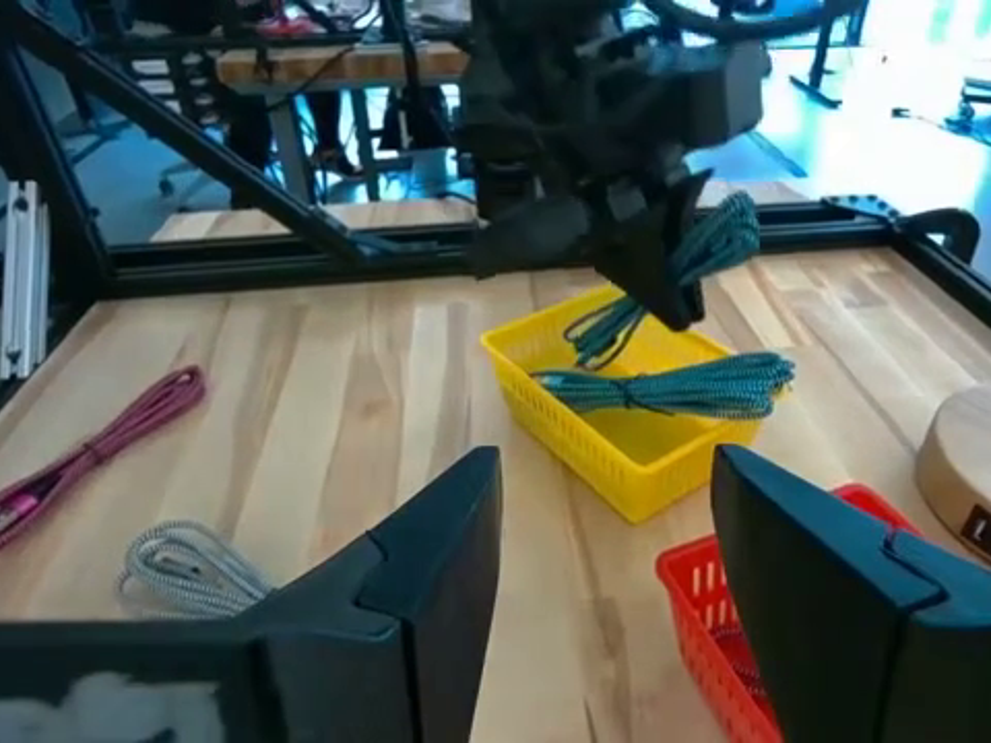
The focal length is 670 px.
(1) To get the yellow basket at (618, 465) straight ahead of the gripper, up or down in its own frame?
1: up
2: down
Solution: 2: down
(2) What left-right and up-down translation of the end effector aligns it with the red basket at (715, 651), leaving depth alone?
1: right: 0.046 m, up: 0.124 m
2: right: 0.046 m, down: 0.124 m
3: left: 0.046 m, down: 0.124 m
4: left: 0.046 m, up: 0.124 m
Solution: 2: right: 0.046 m, down: 0.124 m
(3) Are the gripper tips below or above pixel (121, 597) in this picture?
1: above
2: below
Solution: 1: above
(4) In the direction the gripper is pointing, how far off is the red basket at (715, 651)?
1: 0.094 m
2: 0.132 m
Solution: 1: 0.094 m
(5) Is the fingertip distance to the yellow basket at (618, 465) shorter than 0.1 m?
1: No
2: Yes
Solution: 1: No
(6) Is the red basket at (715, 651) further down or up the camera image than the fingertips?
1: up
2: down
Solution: 2: down
